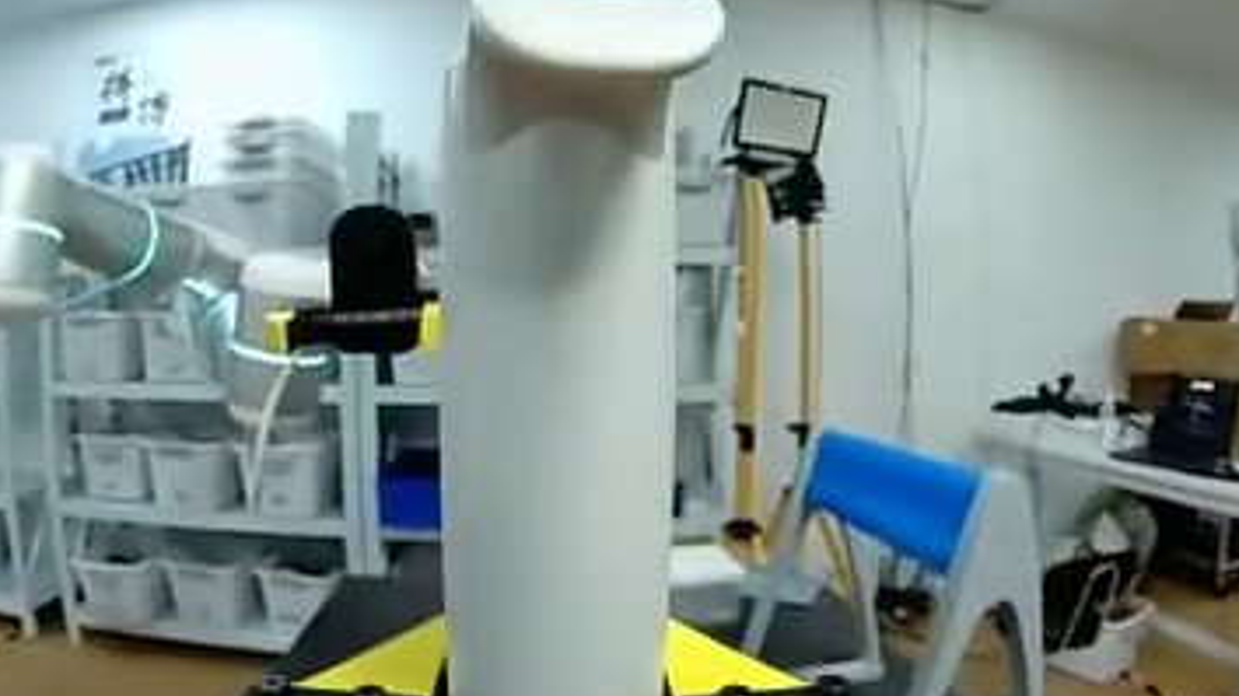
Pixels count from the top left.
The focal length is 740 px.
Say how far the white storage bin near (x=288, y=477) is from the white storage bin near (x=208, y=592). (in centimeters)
53.3 cm.
